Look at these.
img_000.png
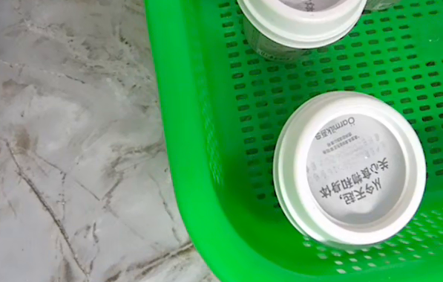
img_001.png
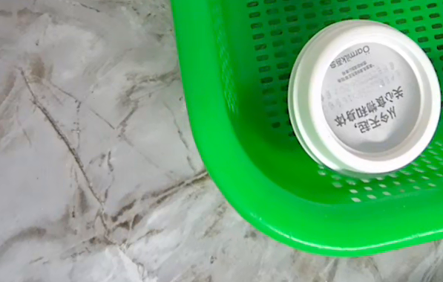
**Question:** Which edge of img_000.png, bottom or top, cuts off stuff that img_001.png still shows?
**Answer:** bottom

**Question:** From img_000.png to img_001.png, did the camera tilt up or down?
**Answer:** down

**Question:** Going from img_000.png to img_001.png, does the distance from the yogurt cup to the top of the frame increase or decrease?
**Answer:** decrease

